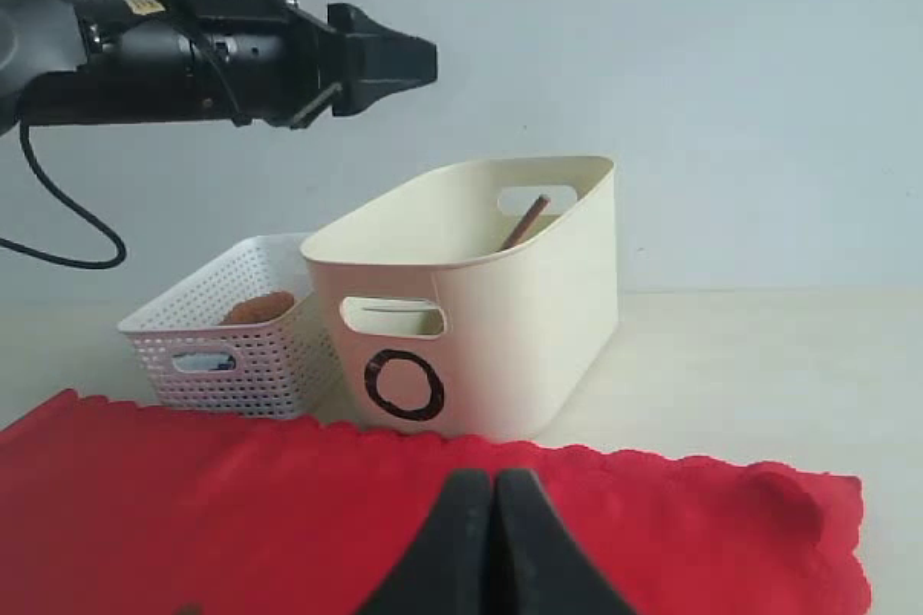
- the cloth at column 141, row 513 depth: 466 millimetres
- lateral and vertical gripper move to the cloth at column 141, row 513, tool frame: 208 millimetres left and 204 millimetres down
